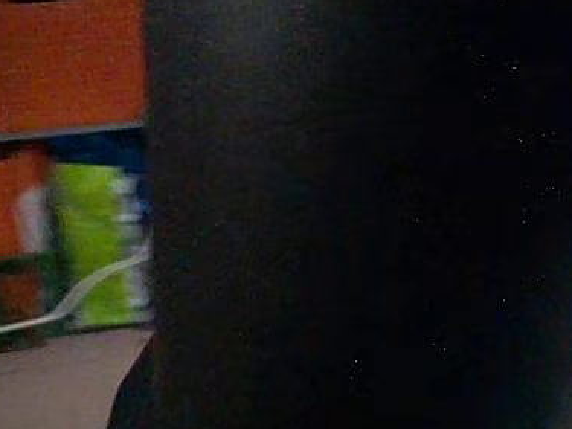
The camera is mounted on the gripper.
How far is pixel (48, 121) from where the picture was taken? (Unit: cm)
Approximately 81.9 cm
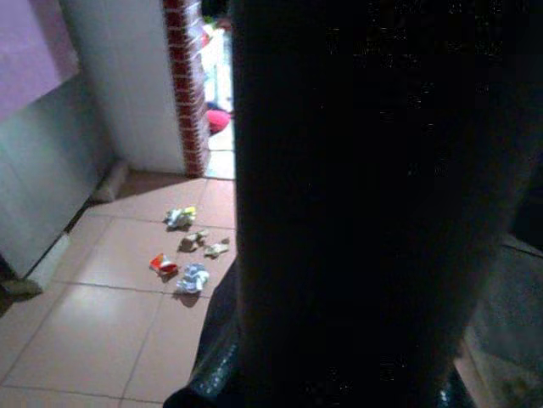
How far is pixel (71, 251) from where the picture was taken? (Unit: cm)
Approximately 106.2 cm
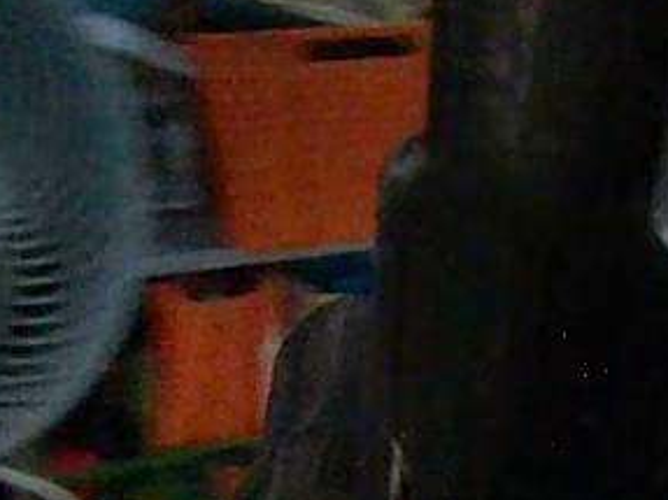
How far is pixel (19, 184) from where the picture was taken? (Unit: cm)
Approximately 49.0 cm
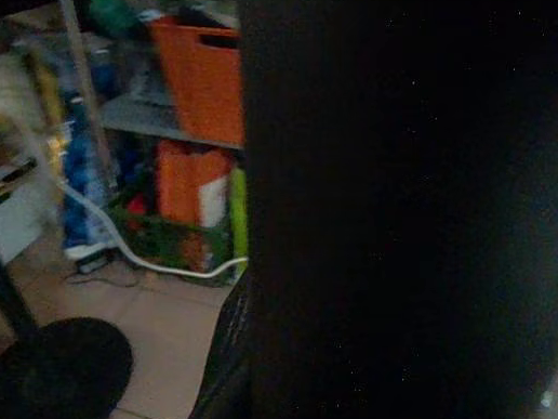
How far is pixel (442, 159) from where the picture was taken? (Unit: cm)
Approximately 5.5 cm
